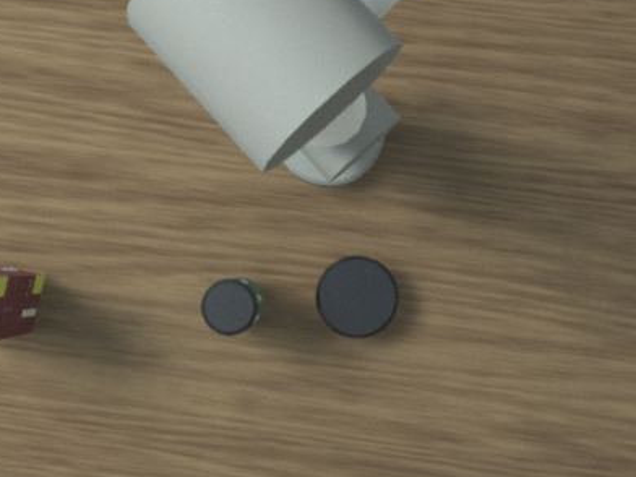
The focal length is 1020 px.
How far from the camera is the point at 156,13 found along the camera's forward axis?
445mm

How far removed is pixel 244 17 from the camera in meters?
0.431

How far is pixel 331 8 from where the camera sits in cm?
43.8

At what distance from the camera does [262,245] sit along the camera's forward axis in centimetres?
107.9

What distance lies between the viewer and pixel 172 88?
1084 mm

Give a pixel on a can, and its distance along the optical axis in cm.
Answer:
(232, 305), 94.4 cm

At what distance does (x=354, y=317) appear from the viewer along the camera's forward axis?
104.2 cm

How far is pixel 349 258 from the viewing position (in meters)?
1.046
